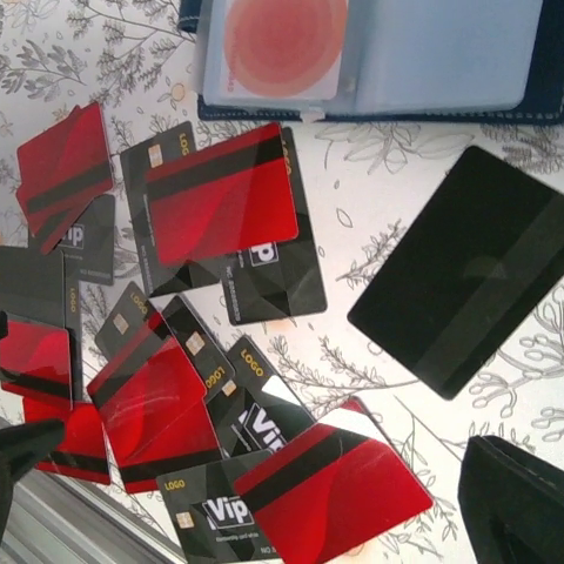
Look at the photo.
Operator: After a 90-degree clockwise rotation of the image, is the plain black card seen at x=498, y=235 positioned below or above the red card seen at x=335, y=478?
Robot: Below.
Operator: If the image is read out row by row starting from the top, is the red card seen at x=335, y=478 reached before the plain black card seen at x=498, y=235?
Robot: No.
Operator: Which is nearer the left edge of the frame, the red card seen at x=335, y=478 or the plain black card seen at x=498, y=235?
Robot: The red card.
